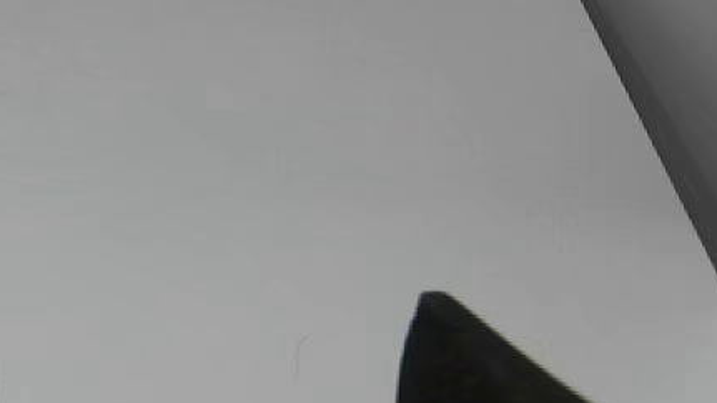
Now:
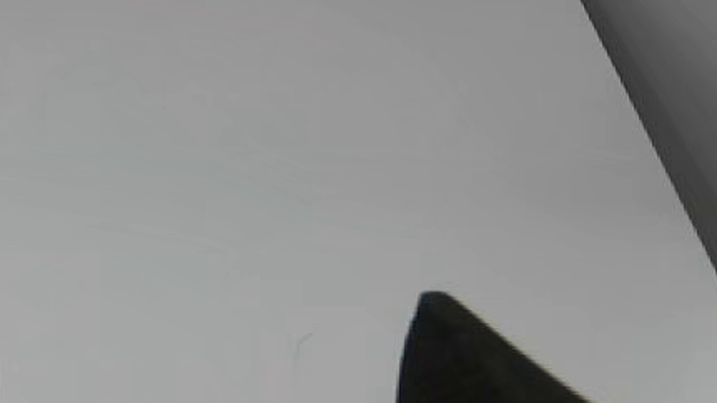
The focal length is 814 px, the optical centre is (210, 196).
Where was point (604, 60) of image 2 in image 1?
[604, 60]
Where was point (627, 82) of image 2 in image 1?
[628, 82]
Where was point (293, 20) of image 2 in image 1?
[293, 20]
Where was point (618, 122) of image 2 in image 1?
[617, 122]
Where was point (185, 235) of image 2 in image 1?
[185, 236]
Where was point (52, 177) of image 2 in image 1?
[52, 178]
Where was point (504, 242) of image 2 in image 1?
[504, 242]
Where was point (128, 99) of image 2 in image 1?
[128, 99]
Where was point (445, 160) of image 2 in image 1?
[444, 161]
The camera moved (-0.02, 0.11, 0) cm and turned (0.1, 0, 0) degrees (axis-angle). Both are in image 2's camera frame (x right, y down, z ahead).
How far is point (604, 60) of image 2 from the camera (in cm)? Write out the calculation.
Match in image 1: (604, 60)
Lens distortion: small
Without the rotation = (604, 60) rotated by (-0.1, 0, 0) degrees = (604, 61)
Disparity in y = 61 - 60 = 1 px, too small to triangulate
Depth ≈ 46.9 cm
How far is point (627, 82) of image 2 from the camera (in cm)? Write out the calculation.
Match in image 1: (628, 82)
Lens distortion: small
Without the rotation = (628, 82) rotated by (-0.1, 0, 0) degrees = (628, 83)
Disparity in x = 628 - 627 = 1 px, too small to triangulate
Depth ≈ 58.0 cm
